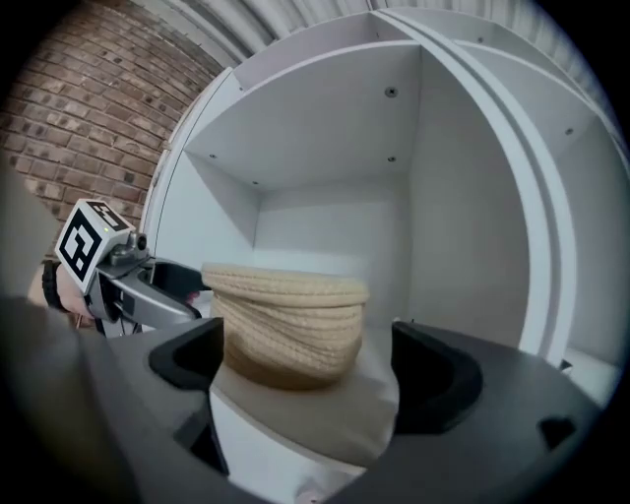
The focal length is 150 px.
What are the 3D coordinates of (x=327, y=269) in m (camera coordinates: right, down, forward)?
(0.031, 0.038, 0.309)

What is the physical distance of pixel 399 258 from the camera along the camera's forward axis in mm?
249

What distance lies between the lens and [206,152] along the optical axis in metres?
0.221

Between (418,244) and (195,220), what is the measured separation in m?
0.403

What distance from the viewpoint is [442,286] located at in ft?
0.324

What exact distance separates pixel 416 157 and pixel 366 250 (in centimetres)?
17.9

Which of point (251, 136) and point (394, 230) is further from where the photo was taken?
point (394, 230)

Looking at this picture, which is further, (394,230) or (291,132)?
(394,230)

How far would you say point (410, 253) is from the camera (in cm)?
23.8

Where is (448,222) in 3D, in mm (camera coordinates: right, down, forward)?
(108, -22, 92)

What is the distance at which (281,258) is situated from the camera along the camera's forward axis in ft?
1.184

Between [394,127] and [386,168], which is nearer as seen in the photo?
[394,127]

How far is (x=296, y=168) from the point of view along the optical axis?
28.8 centimetres

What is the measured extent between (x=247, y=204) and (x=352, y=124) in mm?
320

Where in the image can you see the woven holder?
(287, 320)

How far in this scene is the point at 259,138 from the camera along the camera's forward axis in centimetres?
20.2

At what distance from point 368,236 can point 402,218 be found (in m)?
0.073

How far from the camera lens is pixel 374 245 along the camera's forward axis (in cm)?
27.2
